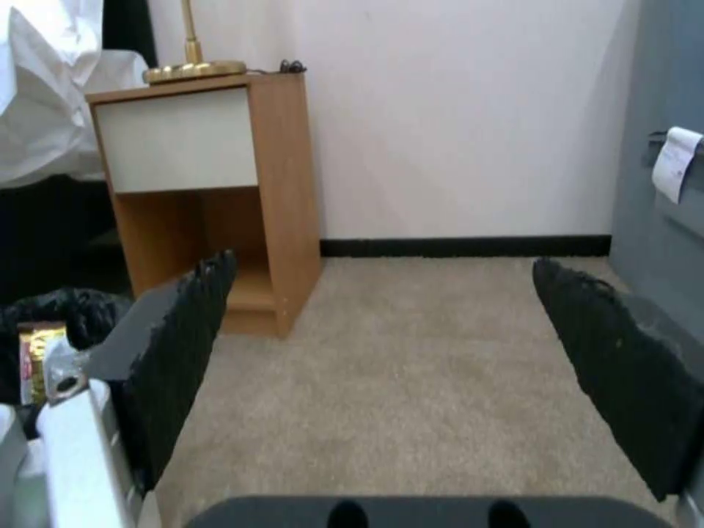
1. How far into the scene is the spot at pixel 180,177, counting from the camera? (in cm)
Roughly 77.7 centimeters.
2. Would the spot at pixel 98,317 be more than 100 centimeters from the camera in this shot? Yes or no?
No.
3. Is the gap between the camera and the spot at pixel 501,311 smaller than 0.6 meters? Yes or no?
No.
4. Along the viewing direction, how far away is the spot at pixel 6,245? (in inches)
Roughly 27.7 inches.
